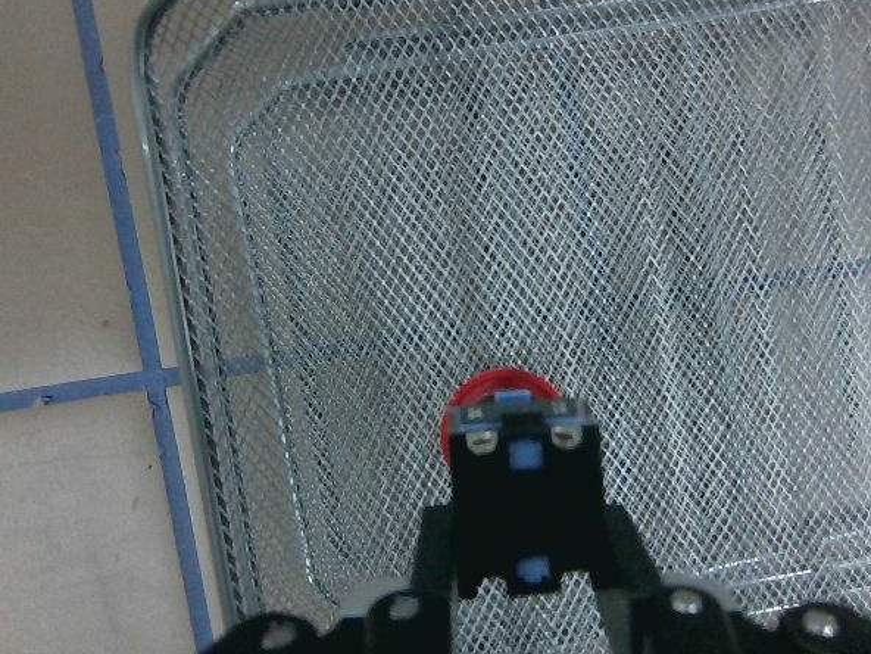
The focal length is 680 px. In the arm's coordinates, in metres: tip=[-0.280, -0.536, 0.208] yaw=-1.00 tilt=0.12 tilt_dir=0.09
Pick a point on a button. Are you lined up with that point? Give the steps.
Button: at (517, 463)
Where the gripper would land: (524, 547)
Error right in the picture: about -0.004 m
Error up in the picture: about 0.027 m
Picture right, in the arm's axes = (cos(yaw), sin(yaw)) = (cos(-1.00), sin(-1.00)) = (0.540, -0.841)
Picture up, in the arm's axes = (-sin(yaw), cos(yaw)) = (0.841, 0.540)
Move = error right * picture right + error up * picture up = -0.004 * (0.540, -0.841) + 0.027 * (0.841, 0.540) = (0.021, 0.018) m
New position = tip + move = (-0.280, -0.536) + (0.021, 0.018) = (-0.259, -0.518) m
Length of the move = sqrt(0.021^2 + 0.018^2) = 0.028 m
Lined up (within 0.02 m)? 0.028 >= 0.02, so no
